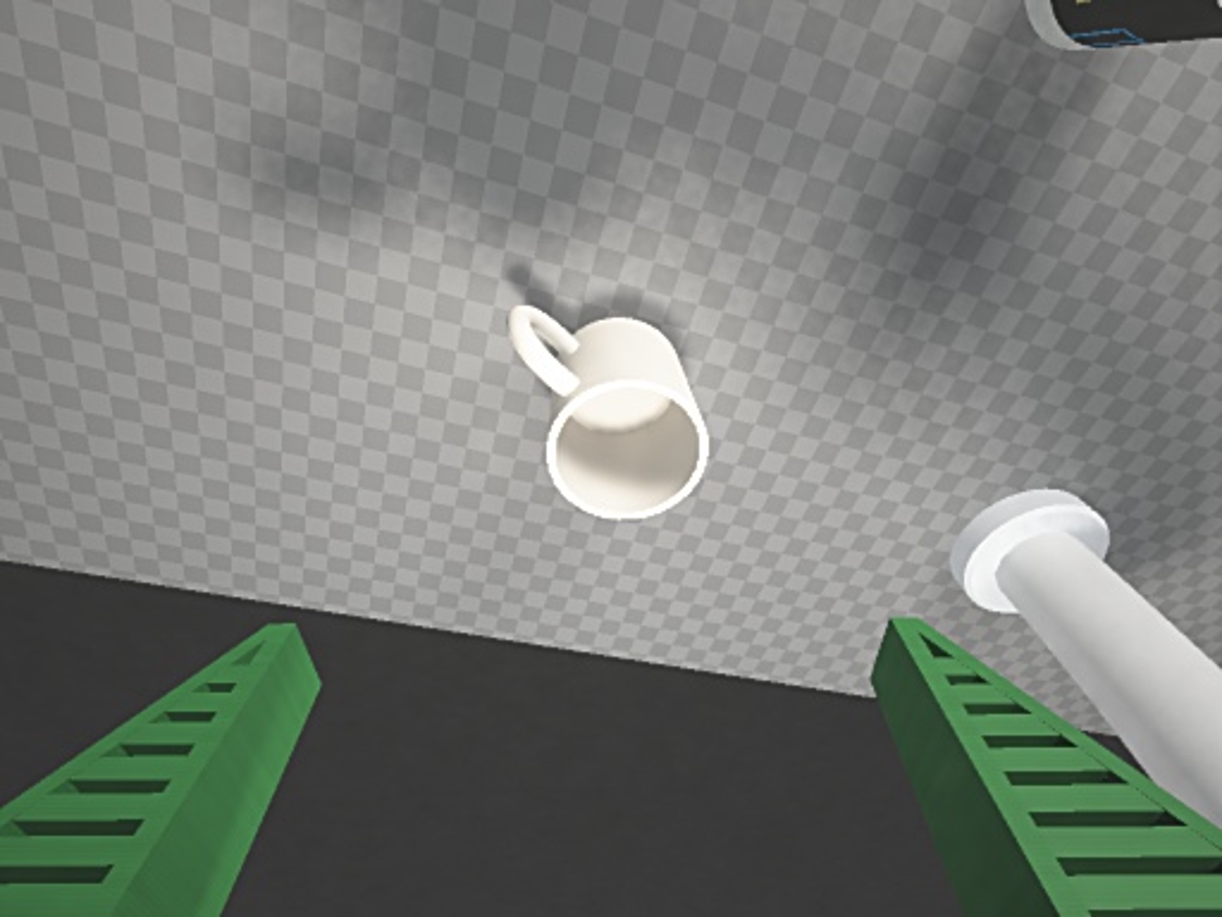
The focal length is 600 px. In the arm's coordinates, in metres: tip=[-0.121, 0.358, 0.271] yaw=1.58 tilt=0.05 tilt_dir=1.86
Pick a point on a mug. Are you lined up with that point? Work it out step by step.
Mug: pixel (614, 431)
Where the gripper would land: (581, 300)
Gap right in the picture ≈ 0.014 m
Gap up in the picture ≈ -0.072 m
Picture right, in the arm's axes = (cos(yaw), sin(yaw)) = (cos(1.58), sin(1.58)) = (-0.009, 1.000)
Picture up, in the arm's axes = (-sin(yaw), cos(yaw)) = (-1.000, -0.009)
Move = gap right · picture right + gap up · picture up = 0.014 · (-0.009, 1.000) + (-0.072) · (-1.000, -0.009) = (0.072, 0.015) m
Goal = tip + move = (-0.121, 0.358) + (0.072, 0.015) = (-0.049, 0.373) m
Length of the move = √(0.072² + 0.015²) = 0.074 m
Lined up (within 0.02 m)? 0.074 ≥ 0.02, so no
